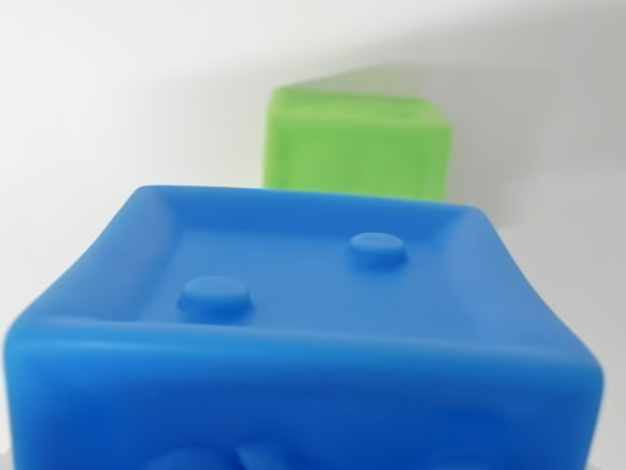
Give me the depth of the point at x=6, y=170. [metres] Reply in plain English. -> The distance between the lens and the point at x=6, y=170 is 0.259 metres.
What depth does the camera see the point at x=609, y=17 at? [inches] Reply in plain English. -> The point at x=609, y=17 has a depth from the camera of 9.7 inches.
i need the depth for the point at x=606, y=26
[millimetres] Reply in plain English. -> In this image, the depth of the point at x=606, y=26 is roughly 248 millimetres.
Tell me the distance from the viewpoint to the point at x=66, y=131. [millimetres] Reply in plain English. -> From the viewpoint of this photo, the point at x=66, y=131 is 255 millimetres away.
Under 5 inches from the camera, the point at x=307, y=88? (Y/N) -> N
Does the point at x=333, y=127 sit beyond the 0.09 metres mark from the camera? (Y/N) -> Y
